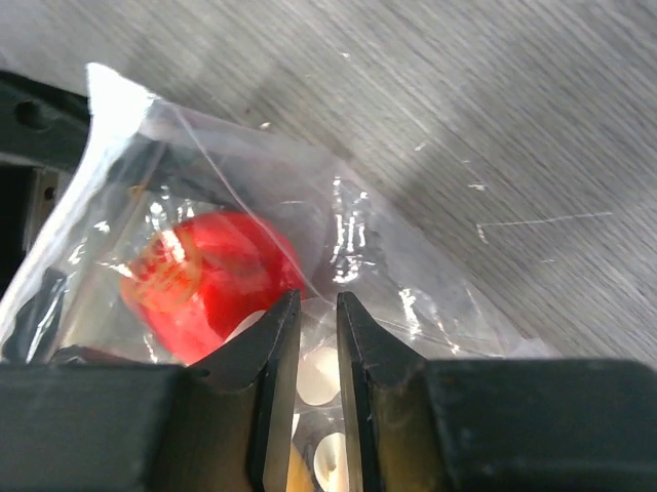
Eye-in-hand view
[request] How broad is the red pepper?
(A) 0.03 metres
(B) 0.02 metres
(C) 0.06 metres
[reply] (C) 0.06 metres
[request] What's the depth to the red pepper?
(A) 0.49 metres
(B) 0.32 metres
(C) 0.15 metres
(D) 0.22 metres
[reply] (C) 0.15 metres
